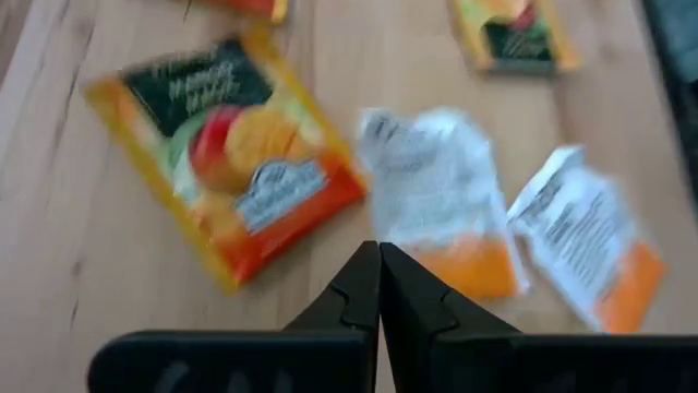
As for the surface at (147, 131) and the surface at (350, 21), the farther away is the surface at (350, 21).
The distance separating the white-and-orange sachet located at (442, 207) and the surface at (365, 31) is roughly 8.7 cm.
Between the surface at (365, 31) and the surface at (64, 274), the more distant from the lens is the surface at (365, 31).
